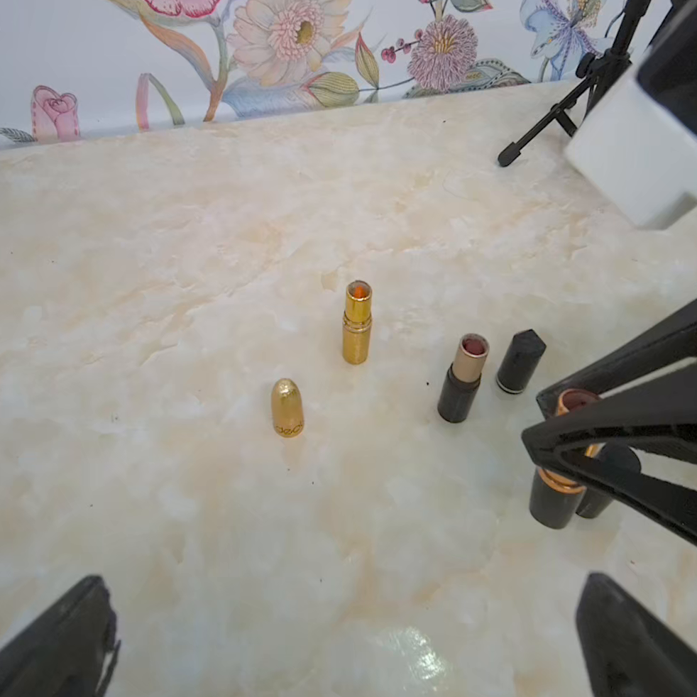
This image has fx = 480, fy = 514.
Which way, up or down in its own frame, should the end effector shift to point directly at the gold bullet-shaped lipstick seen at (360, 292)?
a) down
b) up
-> a) down
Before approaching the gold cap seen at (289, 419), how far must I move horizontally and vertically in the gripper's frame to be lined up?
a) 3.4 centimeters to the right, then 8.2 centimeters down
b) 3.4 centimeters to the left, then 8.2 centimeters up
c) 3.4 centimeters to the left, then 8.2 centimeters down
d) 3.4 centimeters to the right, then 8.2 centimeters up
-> c) 3.4 centimeters to the left, then 8.2 centimeters down
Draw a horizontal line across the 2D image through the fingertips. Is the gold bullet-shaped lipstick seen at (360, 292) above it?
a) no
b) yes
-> b) yes
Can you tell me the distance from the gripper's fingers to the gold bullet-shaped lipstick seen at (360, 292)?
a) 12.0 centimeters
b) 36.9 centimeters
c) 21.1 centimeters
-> c) 21.1 centimeters
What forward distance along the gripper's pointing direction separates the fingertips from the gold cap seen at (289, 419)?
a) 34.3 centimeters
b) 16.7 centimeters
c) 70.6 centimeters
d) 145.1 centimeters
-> b) 16.7 centimeters
